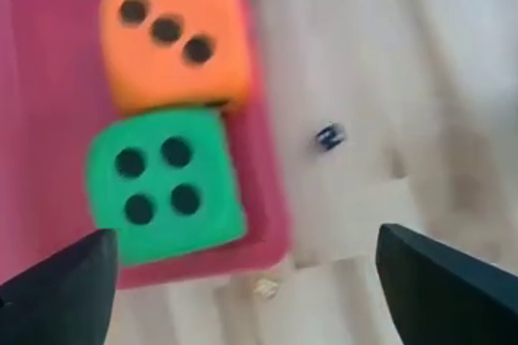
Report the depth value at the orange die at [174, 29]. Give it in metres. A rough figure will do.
It's about 0.26 metres away.
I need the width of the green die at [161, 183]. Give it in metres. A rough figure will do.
Looks like 0.08 metres.
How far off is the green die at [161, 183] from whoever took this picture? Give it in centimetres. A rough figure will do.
It's roughly 25 centimetres from the lens.
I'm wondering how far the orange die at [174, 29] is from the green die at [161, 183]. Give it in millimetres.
~85 millimetres
